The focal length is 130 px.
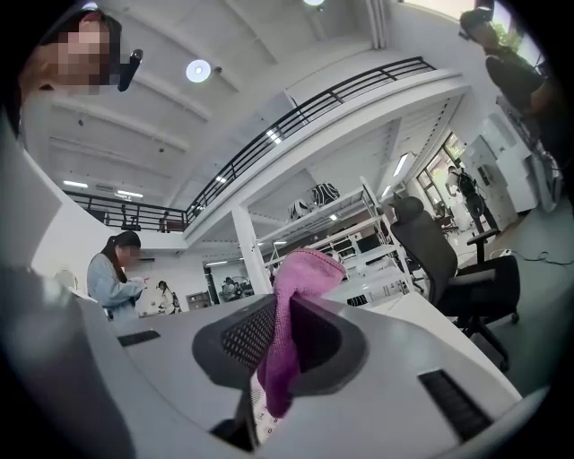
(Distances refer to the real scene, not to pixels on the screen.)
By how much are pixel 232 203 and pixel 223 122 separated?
301.4cm

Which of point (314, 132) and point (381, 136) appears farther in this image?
point (381, 136)

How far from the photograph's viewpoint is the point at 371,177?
363.3 cm

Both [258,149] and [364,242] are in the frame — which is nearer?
[364,242]

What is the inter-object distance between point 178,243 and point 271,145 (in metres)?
3.631

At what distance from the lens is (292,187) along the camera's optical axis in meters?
3.051

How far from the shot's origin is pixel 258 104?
280.5 centimetres

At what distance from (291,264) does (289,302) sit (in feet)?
0.104

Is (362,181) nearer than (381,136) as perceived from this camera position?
Yes

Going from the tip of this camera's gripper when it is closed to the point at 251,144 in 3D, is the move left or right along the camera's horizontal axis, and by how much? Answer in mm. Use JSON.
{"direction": "left", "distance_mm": 732}

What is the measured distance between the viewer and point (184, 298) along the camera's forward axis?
3616mm

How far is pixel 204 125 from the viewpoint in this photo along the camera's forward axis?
3714mm

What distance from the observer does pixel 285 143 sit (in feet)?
6.327

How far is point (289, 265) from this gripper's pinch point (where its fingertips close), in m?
0.023

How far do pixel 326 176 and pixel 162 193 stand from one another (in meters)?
7.317

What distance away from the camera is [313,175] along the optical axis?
8.402 ft

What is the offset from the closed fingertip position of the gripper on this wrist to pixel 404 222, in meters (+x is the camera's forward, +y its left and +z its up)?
(0.601, -0.768, 0.082)

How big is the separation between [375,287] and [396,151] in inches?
118.56

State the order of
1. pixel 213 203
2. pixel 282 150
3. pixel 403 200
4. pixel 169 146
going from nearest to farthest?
pixel 403 200 < pixel 282 150 < pixel 213 203 < pixel 169 146

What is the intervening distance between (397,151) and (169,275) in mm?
7463

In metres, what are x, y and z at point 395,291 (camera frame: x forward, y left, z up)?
(1.797, -1.852, -1.096)

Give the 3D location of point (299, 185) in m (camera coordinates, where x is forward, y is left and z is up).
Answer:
(3.023, -0.304, 0.974)

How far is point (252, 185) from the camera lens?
2300 millimetres

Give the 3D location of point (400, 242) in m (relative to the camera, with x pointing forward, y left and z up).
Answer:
(0.661, -0.682, -0.090)

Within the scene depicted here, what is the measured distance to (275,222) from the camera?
439.5 centimetres

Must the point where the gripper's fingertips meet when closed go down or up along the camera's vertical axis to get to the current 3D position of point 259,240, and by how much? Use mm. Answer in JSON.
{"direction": "down", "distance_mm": 176}

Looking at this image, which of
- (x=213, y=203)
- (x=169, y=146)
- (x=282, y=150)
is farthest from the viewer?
(x=169, y=146)
